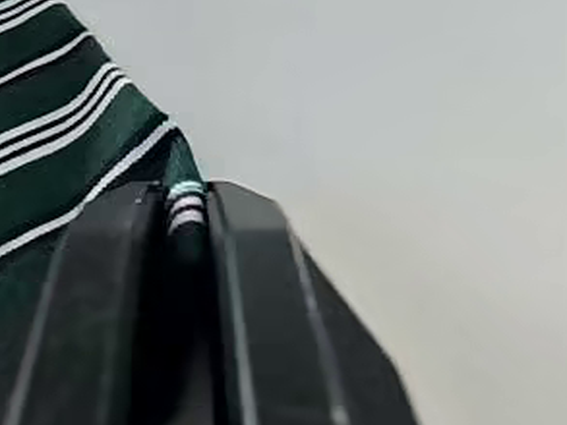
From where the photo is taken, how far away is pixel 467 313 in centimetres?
9.5

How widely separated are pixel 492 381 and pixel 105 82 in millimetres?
86

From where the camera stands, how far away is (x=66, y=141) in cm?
10.7

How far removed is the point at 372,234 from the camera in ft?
0.33

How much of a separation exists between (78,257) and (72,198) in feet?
0.10

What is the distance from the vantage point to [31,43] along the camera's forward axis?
0.12 metres

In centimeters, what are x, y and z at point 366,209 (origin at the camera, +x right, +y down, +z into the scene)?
(1.4, -0.1, 10.4)

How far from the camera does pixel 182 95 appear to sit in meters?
0.12

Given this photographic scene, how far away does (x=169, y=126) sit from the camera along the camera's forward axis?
110mm

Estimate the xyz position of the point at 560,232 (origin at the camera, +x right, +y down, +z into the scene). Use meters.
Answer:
(0.044, 0.003, 0.104)

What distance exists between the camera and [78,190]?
0.336 ft

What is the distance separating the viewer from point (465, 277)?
0.322 ft

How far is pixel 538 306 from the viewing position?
96 millimetres

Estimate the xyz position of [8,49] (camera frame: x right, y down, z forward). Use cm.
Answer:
(-5.7, -3.4, 11.4)
